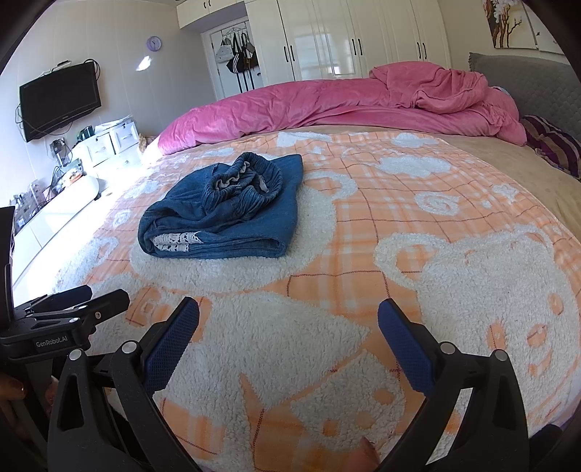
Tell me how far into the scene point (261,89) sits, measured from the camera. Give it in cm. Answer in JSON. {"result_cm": 78.8}
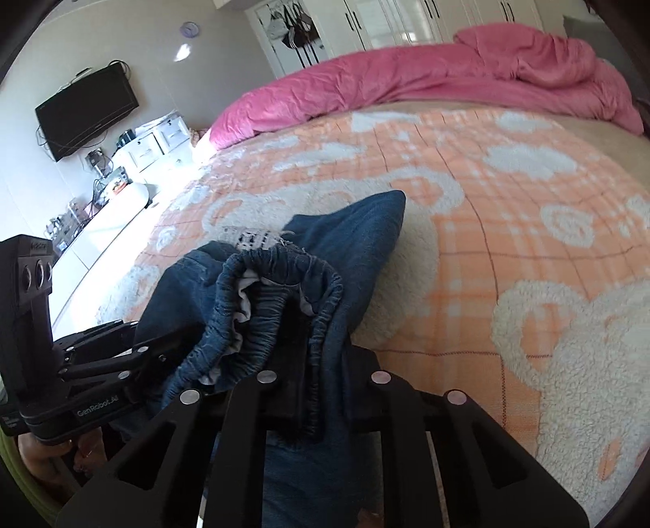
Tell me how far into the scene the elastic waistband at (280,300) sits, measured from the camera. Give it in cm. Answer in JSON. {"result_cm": 11.3}
